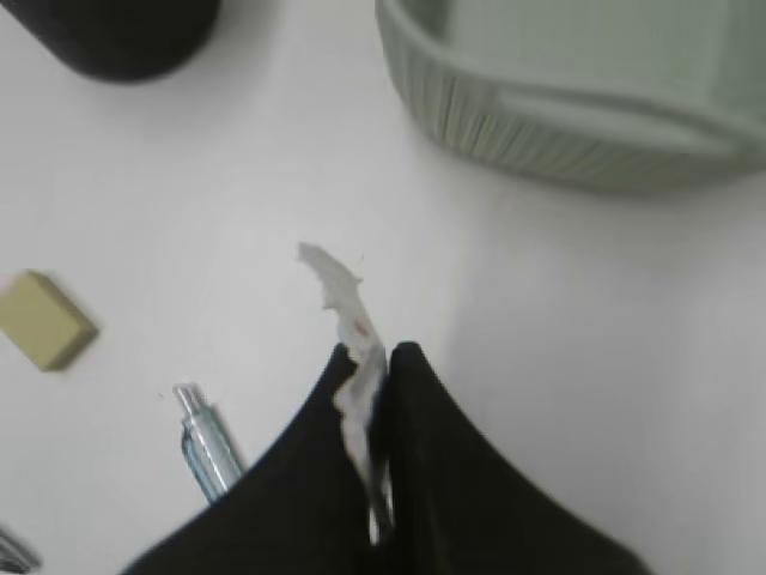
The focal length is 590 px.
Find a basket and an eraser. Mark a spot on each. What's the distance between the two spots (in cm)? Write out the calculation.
Basket: at (615, 95), depth ≈ 15.0 cm
Eraser: at (41, 320), depth ≈ 21.2 cm
Gap across the image ≈ 19.2 cm
Depth gap = 21.2 − 15.0 = 6.2 cm
Total distance = √(gap across the image² + depth gap²) = √(19.2² + 6.2²) = 20.2 cm
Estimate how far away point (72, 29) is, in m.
0.204
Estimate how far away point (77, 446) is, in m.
0.217
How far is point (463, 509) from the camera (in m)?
0.067
